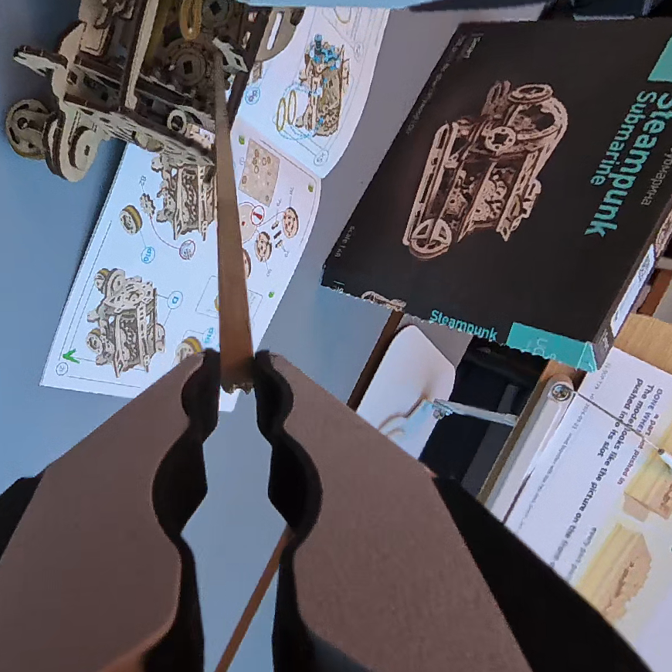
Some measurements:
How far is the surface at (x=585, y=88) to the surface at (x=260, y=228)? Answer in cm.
roughly 19.7 centimetres
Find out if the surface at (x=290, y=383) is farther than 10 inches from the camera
No
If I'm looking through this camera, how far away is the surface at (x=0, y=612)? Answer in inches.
Somewhere near 2.6 inches.
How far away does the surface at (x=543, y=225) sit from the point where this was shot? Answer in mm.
Looks like 364 millimetres.
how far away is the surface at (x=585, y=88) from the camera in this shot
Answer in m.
The depth is 0.392 metres.
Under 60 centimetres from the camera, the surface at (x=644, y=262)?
Yes
